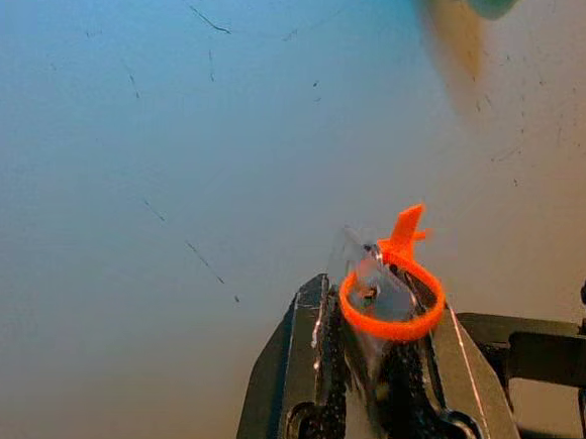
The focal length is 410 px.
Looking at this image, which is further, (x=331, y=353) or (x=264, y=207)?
(x=264, y=207)

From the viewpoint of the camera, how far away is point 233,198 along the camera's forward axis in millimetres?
217

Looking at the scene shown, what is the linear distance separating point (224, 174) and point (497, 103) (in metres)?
0.203

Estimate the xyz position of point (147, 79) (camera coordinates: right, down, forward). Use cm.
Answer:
(-6.5, -6.3, 18.1)

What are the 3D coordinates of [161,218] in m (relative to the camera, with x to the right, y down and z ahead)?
(-0.065, -0.001, 0.203)

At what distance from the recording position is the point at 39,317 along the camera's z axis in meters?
0.192

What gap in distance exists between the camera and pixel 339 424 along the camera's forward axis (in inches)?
2.78

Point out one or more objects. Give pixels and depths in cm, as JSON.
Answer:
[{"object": "keys", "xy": [381, 295], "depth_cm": 9.1}]

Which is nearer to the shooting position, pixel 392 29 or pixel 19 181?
pixel 19 181

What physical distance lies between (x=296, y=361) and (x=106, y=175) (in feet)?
0.478

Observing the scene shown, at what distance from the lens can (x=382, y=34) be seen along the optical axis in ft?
0.738

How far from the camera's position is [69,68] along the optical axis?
0.547 feet

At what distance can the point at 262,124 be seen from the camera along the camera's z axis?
21.1 cm

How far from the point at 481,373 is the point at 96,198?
17.3 cm

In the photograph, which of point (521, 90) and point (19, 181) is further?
point (521, 90)

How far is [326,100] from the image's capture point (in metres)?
0.222

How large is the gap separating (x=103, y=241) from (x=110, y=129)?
5.3cm

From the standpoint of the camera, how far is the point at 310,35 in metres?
0.207
